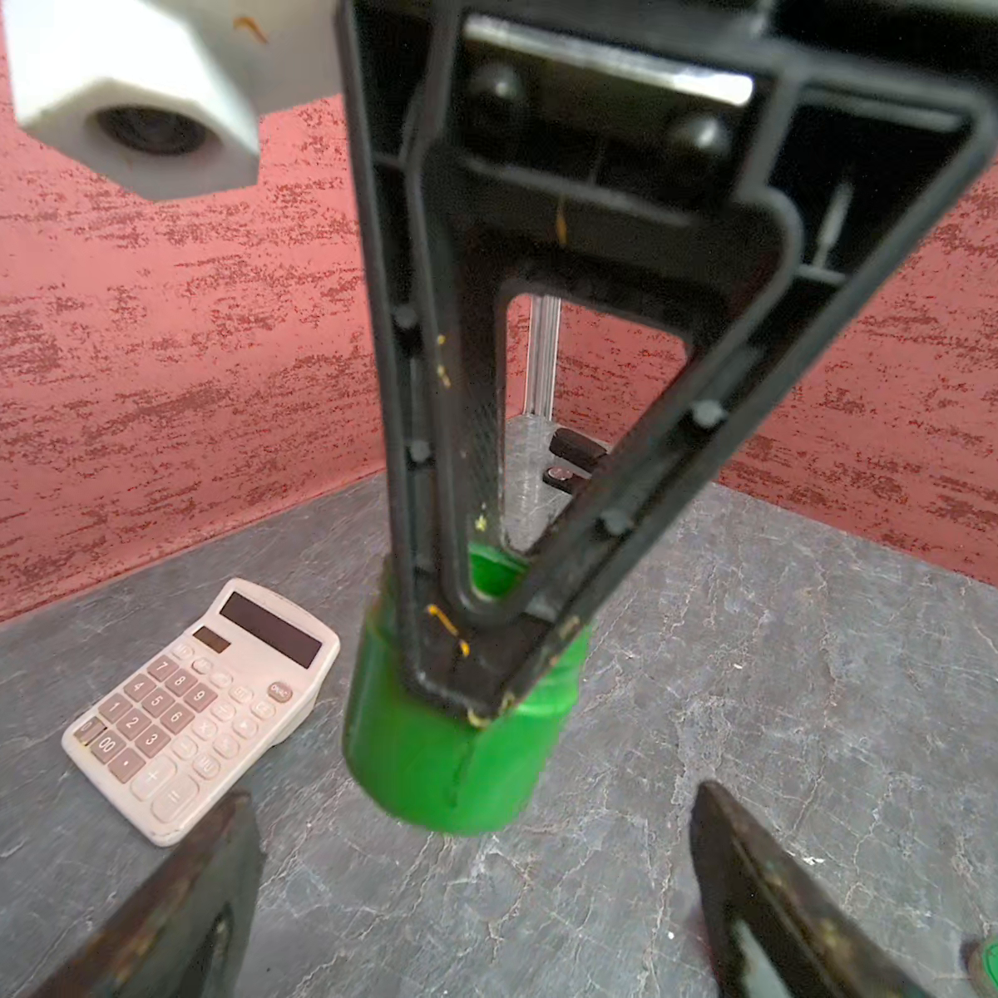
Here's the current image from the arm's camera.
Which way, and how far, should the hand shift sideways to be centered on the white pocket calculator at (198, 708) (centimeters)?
Left 17.6 cm
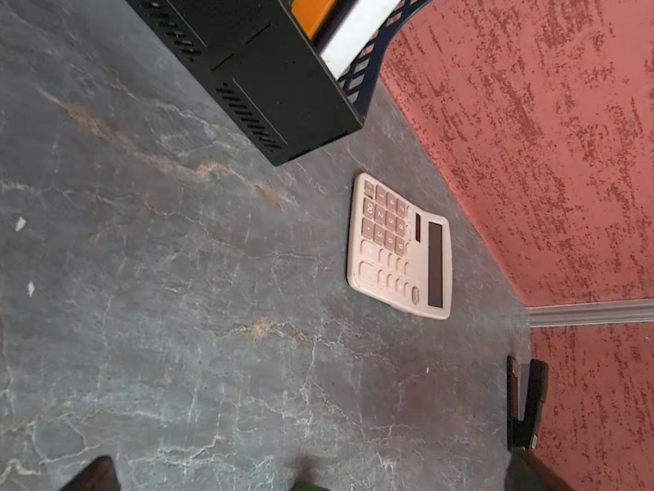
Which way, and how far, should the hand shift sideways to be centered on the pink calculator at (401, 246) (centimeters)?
Right 9.6 cm
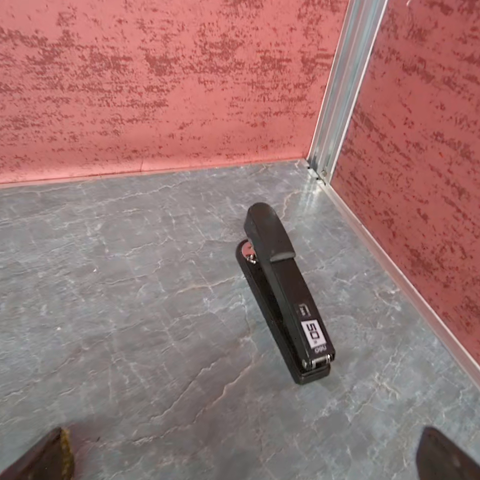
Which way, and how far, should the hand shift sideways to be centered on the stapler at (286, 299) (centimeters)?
Right 3.0 cm
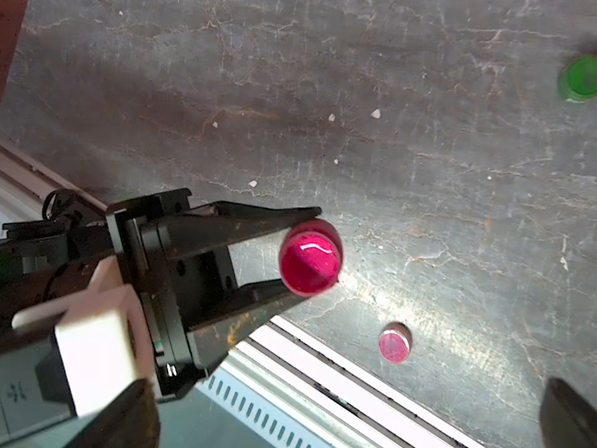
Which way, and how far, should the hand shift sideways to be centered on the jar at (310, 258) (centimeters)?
Left 2.1 cm
